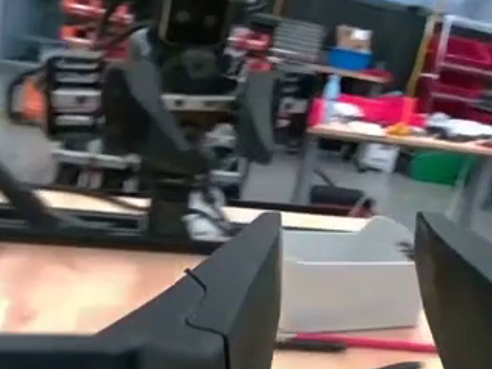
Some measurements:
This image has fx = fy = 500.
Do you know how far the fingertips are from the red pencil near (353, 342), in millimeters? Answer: 422mm
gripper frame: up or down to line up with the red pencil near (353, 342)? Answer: down
